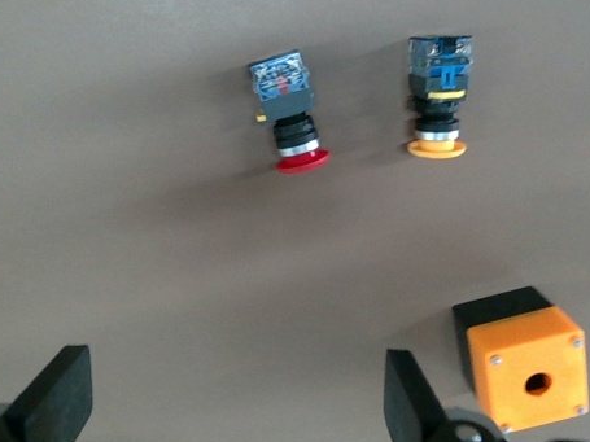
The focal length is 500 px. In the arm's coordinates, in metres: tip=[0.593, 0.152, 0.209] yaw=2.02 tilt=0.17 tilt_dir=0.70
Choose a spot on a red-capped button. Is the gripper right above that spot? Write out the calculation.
Red-capped button: at (292, 119)
Where the gripper would land: (245, 179)
Offset right in the picture ≈ 0.033 m
Offset up in the picture ≈ 0.047 m
Picture right, in the arm's axes = (cos(yaw), sin(yaw)) = (cos(2.02), sin(2.02)) = (-0.434, 0.901)
Picture up, in the arm's axes = (-sin(yaw), cos(yaw)) = (-0.901, -0.434)
Move = offset right · picture right + offset up · picture up = 0.033 · (-0.434, 0.901) + 0.047 · (-0.901, -0.434) = (-0.057, 0.009) m
Target = tip + move = (0.593, 0.152) + (-0.057, 0.009) = (0.536, 0.161) m
Length of the move = √((-0.057)² + 0.009²) = 0.058 m
Lined up (within 0.02 m)? 0.058 ≥ 0.02, so no
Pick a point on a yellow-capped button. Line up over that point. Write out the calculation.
Yellow-capped button: at (438, 96)
Where the gripper would land: (245, 179)
Offset right in the picture ≈ 0.126 m
Offset up in the picture ≈ 0.064 m
Picture right, in the arm's axes = (cos(yaw), sin(yaw)) = (cos(2.02), sin(2.02)) = (-0.434, 0.901)
Picture up, in the arm's axes = (-sin(yaw), cos(yaw)) = (-0.901, -0.434)
Move = offset right · picture right + offset up · picture up = 0.126 · (-0.434, 0.901) + 0.064 · (-0.901, -0.434) = (-0.112, 0.086) m
Target = tip + move = (0.593, 0.152) + (-0.112, 0.086) = (0.481, 0.238) m
Length of the move = √((-0.112)² + 0.086²) = 0.141 m
Lined up before the move (within 0.02 m)? 0.141 ≥ 0.02, so no
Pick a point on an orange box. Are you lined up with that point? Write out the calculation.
Orange box: at (525, 364)
Where the gripper would land: (245, 179)
Offset right in the picture ≈ 0.201 m
Offset up in the picture ≈ -0.128 m
Picture right, in the arm's axes = (cos(yaw), sin(yaw)) = (cos(2.02), sin(2.02)) = (-0.434, 0.901)
Picture up, in the arm's axes = (-sin(yaw), cos(yaw)) = (-0.901, -0.434)
Move = offset right · picture right + offset up · picture up = 0.201 · (-0.434, 0.901) + (-0.128) · (-0.901, -0.434) = (0.028, 0.237) m
Target = tip + move = (0.593, 0.152) + (0.028, 0.237) = (0.621, 0.389) m
Length of the move = √(0.028² + 0.237²) = 0.239 m
Lined up (within 0.02 m)? 0.239 ≥ 0.02, so no
